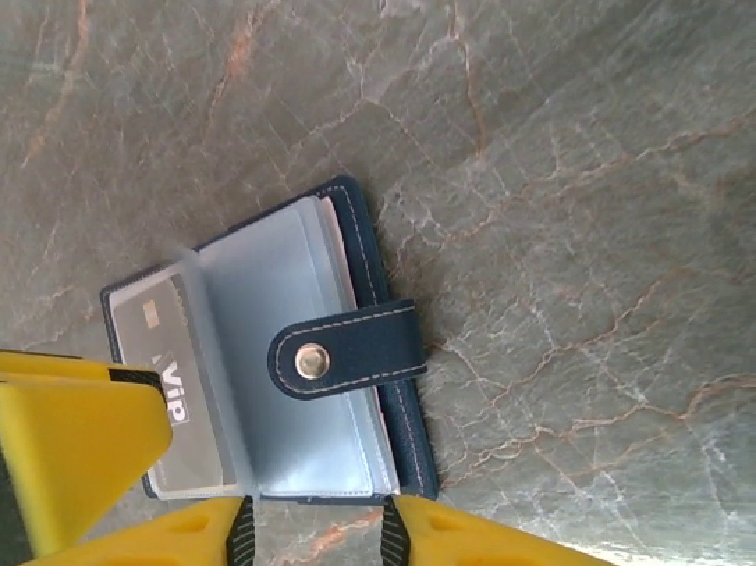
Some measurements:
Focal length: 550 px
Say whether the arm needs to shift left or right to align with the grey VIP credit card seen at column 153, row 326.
left
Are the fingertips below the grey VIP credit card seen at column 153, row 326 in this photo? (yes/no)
yes
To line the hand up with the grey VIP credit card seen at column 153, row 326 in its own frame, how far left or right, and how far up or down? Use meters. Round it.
left: 0.07m, then down: 0.03m
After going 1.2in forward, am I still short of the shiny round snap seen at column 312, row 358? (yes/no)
yes
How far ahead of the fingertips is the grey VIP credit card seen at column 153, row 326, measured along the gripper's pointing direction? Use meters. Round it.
0.14m
